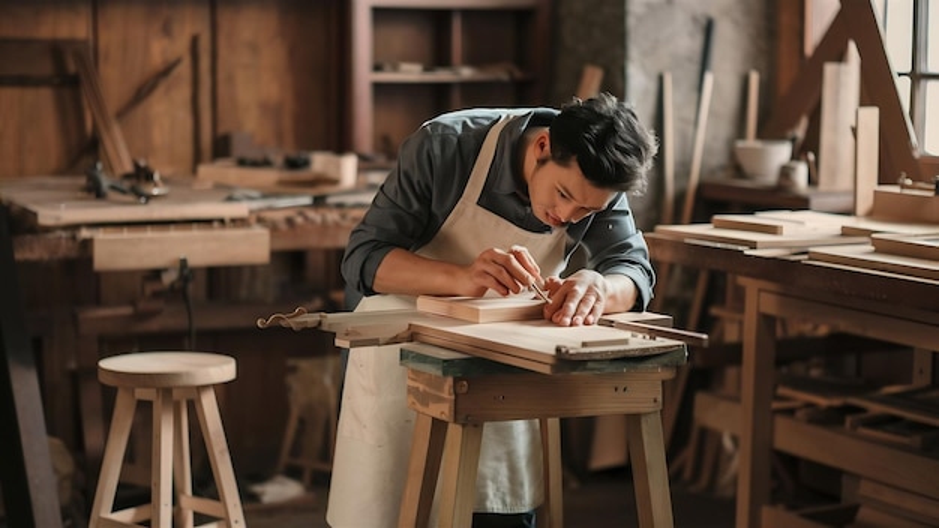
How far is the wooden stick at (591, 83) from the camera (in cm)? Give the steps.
Edge pixels: (595, 64), (585, 99)
Actual size ≈ 14.4 cm
Size in pixels = √((595 − 585)² + (99 − 64)²) = 36 px
Focal length ≈ 1460 px
Depth = focal length × actual size ÷ size in pixels = 1460 × 14.4 ÷ 36 = 584.0 cm
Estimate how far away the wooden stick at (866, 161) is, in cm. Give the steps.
Edge pixels: (866, 106), (866, 215)
Actual size ≈ 33.8 cm
Size in pixels = 215 − 106 = 109 px
Depth = focal length × actual size ÷ size in pixels = 1460 × 33.8 ÷ 109 = 452.7 cm
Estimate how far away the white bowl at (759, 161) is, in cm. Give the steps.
Edge pixels: (734, 153), (792, 153)
Actual size ≈ 22.6 cm
Size in pixels = 792 − 734 = 58 px
Depth = focal length × actual size ÷ size in pixels = 1460 × 22.6 ÷ 58 = 568.9 cm
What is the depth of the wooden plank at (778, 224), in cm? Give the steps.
Edge pixels: (710, 223), (842, 223)
Actual size ≈ 38.7 cm
Size in pixels = 842 − 710 = 132 px
Depth = focal length × actual size ÷ size in pixels = 1460 × 38.7 ÷ 132 = 428.0 cm
